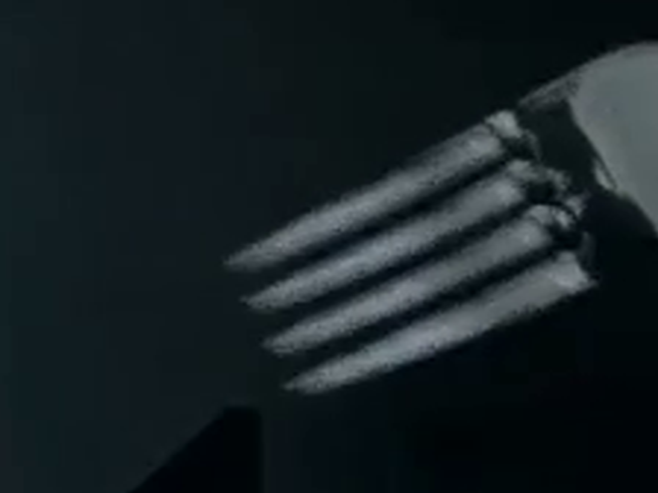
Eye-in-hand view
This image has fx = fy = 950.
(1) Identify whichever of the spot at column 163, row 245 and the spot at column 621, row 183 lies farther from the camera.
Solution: The spot at column 163, row 245 is further.
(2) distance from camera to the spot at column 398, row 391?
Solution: Looks like 11.7 cm.
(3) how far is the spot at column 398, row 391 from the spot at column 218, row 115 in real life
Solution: My estimate is 4.4 cm.
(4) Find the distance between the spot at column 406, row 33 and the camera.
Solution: It's roughly 11.9 cm from the lens.
